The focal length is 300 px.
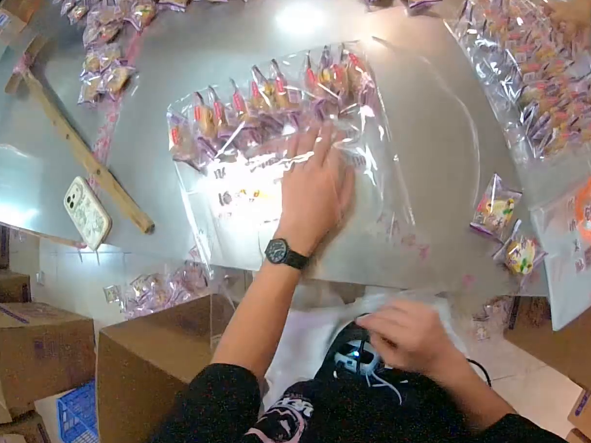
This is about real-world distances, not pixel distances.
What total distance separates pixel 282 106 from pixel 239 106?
0.064 metres

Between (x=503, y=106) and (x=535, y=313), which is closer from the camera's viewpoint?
(x=503, y=106)

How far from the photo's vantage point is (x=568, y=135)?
0.329m

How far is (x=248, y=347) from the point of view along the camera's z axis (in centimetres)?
35.2

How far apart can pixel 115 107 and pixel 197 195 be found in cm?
31.3

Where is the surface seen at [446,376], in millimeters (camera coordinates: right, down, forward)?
(185, 189, 297)

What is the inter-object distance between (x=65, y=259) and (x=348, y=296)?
1519mm

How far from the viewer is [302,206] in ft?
1.248

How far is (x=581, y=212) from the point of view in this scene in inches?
13.91

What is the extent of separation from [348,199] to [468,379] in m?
0.307

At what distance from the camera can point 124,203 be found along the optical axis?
493 mm

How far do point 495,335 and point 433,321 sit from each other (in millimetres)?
897

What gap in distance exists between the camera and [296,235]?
14.91 inches

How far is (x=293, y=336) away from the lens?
0.501m

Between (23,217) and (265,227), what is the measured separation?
1.821 meters

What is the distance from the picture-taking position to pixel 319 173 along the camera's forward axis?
38.1cm

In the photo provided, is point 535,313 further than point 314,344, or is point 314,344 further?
point 535,313

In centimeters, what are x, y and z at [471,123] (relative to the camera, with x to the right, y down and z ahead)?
(29.3, -16.5, 42.0)

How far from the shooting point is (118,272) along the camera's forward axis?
1.190m

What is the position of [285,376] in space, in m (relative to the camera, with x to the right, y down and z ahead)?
(-0.018, 0.269, 0.470)
